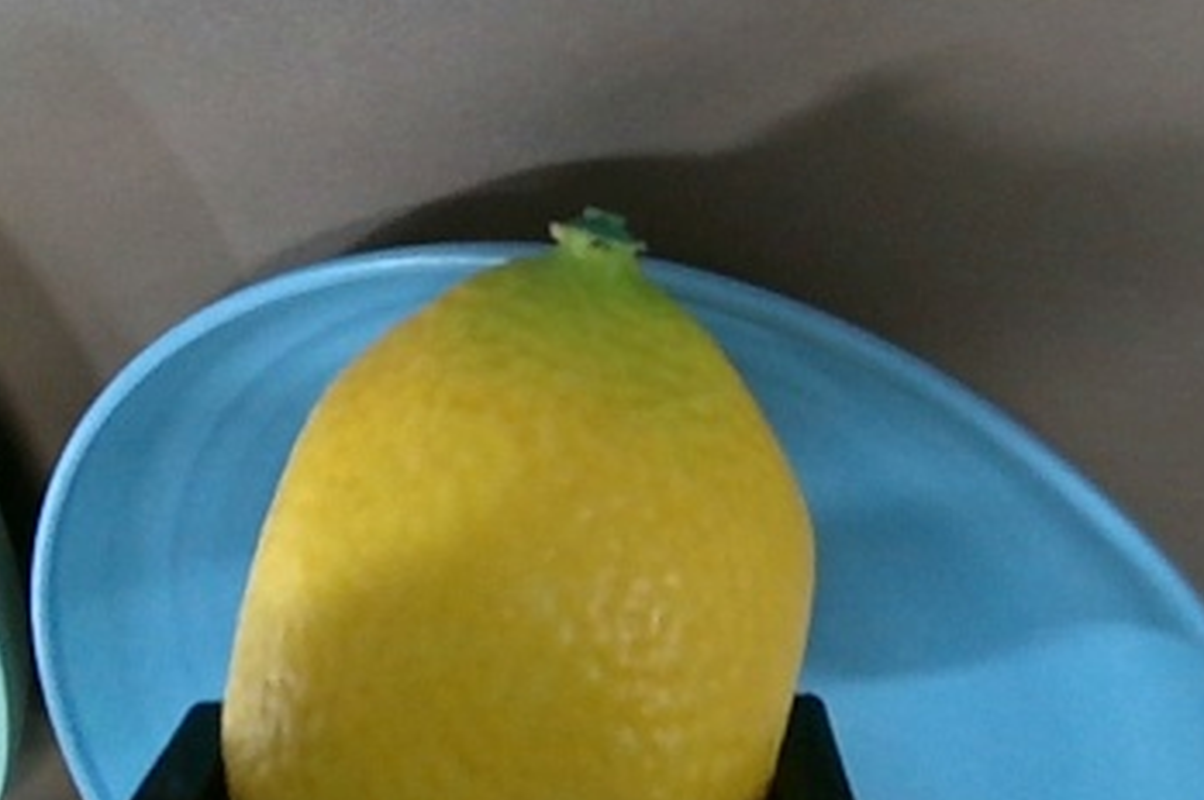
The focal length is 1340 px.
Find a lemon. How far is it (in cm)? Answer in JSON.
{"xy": [522, 636], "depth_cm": 11.9}
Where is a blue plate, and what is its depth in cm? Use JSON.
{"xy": [1043, 705], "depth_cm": 18.8}
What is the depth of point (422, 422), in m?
0.128
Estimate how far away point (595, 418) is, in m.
0.126
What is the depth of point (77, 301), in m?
0.239
